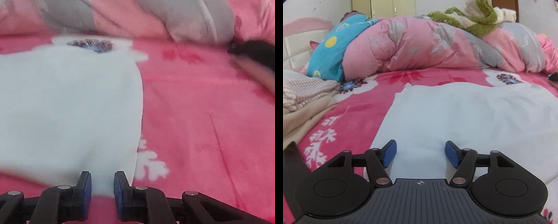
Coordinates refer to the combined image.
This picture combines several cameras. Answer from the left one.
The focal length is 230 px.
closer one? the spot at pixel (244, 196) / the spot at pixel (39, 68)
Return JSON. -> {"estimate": "spot at pixel (244, 196)"}
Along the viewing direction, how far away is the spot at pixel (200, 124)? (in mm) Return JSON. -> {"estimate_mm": 254}
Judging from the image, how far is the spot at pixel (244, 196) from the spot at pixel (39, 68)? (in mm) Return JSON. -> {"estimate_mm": 295}
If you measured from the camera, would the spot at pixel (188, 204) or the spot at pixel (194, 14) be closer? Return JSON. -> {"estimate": "spot at pixel (188, 204)"}
